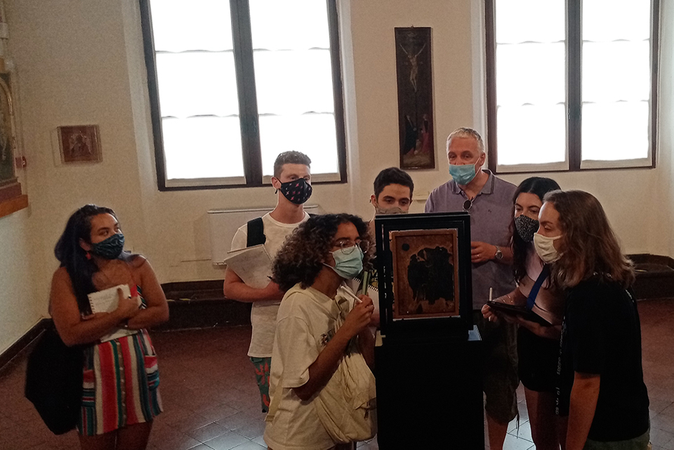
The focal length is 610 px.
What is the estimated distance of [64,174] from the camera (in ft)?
19.7

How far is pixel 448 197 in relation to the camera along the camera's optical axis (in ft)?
10.5

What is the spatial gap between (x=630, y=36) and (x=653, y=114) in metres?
0.88

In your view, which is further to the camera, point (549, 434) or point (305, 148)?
point (305, 148)

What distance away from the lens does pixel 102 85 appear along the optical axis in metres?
5.95

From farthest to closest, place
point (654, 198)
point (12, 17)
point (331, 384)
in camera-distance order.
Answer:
point (654, 198)
point (12, 17)
point (331, 384)

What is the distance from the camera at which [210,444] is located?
3770 millimetres

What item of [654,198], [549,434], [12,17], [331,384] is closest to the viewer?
[331,384]

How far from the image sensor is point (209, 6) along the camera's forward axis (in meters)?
6.41

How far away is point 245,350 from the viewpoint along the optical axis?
5418mm

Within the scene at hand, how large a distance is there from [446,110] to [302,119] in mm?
1551

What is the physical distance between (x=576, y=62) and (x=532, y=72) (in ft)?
1.59

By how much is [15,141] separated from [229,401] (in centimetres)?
332

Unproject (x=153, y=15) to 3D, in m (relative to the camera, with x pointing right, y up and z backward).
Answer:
(-1.91, 2.18, -6.35)

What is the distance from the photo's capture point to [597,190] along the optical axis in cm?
676

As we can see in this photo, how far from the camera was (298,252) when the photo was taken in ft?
7.34

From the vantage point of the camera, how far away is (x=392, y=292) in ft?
6.97

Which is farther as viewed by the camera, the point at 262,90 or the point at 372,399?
the point at 262,90

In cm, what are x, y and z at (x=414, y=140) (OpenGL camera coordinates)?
(79, 86, -624)

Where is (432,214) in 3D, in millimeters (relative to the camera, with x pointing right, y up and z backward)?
(335, 38, -2133)

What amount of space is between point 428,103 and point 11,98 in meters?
4.00

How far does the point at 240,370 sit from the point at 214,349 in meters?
0.60
